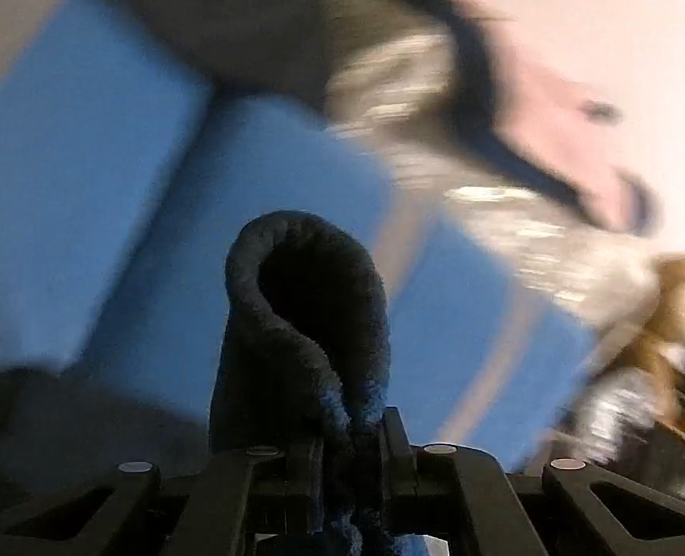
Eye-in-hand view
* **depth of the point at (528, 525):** 71 millimetres
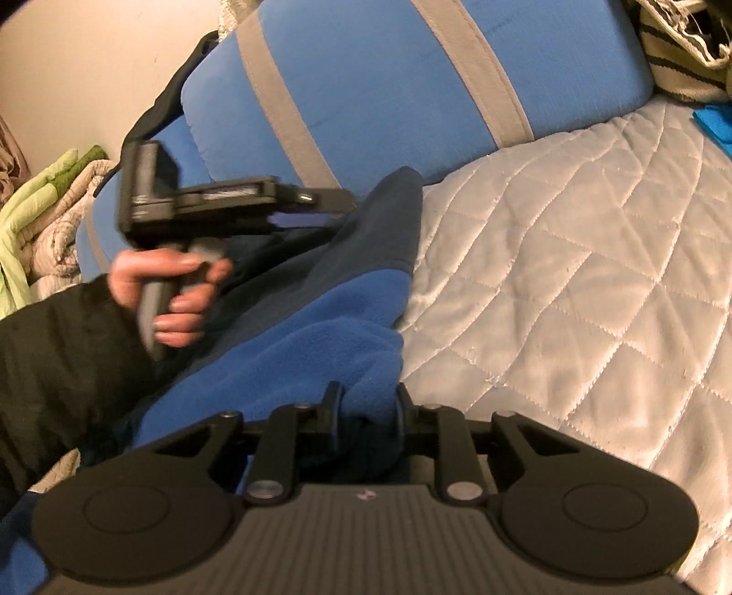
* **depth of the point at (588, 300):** 150 millimetres
